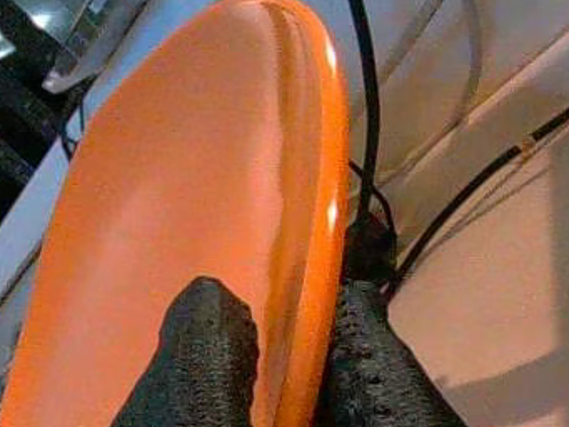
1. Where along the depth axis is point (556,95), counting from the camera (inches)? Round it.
16 in
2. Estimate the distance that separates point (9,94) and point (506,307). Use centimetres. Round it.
47 cm
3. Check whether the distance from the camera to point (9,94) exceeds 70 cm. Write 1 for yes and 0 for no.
0
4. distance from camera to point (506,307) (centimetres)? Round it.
30 cm
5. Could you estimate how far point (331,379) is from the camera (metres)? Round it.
0.08 m
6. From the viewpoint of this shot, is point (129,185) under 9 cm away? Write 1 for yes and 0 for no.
0
